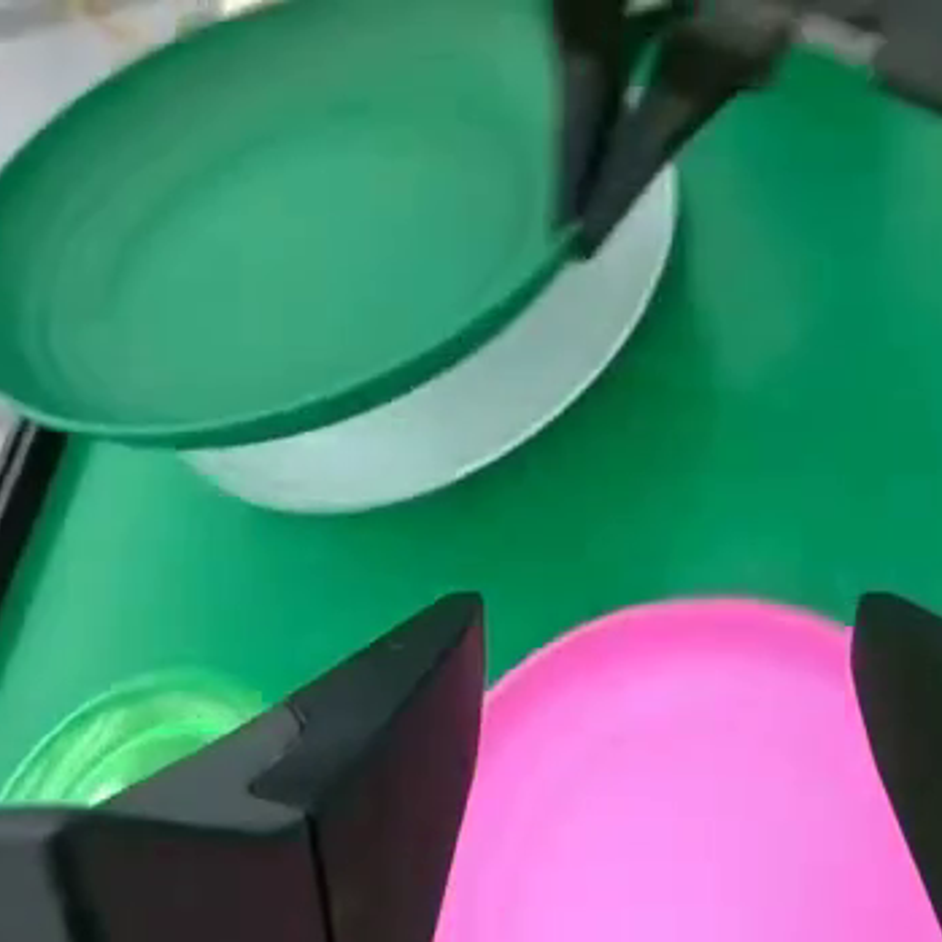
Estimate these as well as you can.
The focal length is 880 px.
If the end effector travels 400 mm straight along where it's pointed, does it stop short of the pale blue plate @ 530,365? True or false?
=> false
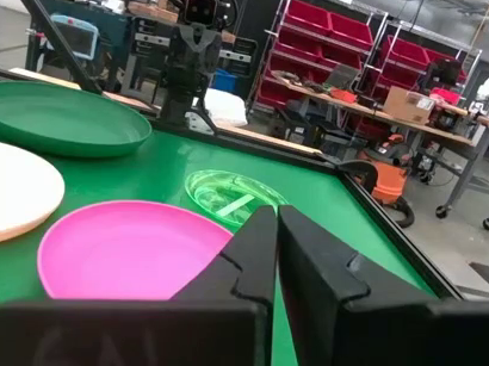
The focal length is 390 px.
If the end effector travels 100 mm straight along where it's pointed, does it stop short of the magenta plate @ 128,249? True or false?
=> true
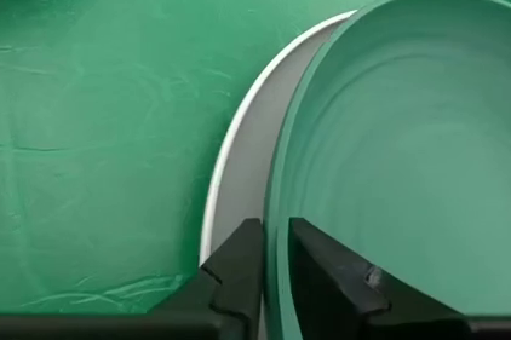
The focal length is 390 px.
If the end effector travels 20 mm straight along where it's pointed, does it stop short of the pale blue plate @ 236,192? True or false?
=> true
